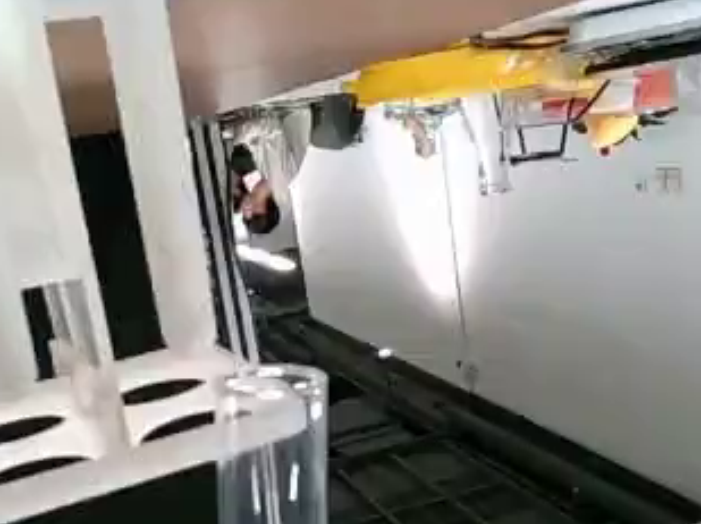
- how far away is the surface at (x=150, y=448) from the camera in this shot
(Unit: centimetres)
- Approximately 14.9 centimetres.
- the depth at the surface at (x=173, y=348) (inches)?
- It's about 5.4 inches away.
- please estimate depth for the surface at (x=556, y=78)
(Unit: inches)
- About 28.4 inches.
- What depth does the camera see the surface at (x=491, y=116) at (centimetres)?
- 104.6 centimetres or so.
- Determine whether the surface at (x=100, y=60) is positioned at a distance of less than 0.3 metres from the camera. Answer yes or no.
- No
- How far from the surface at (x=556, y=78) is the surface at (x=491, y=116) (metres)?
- My estimate is 0.325 metres.
